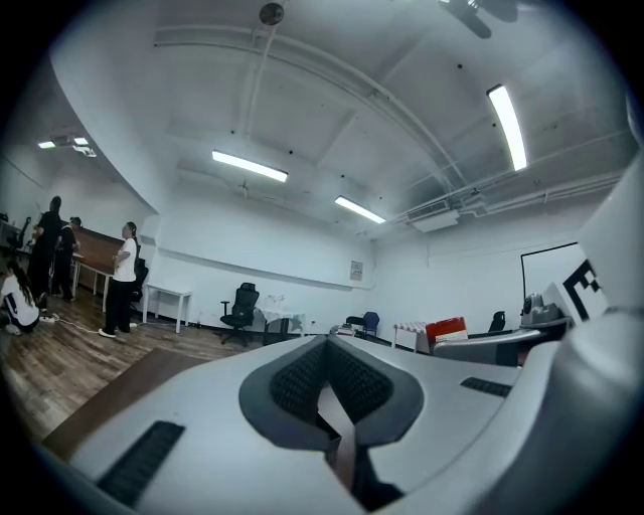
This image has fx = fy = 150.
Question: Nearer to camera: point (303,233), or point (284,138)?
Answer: point (284,138)

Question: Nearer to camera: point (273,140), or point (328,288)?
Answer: point (273,140)

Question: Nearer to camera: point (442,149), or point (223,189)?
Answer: point (442,149)

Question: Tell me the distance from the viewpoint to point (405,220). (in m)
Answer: approx. 3.70 m

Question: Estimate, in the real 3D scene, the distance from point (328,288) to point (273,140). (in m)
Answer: approx. 3.82 m

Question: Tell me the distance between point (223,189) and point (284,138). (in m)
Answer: approx. 2.16 m

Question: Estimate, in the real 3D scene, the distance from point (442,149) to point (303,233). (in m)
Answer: approx. 3.65 m

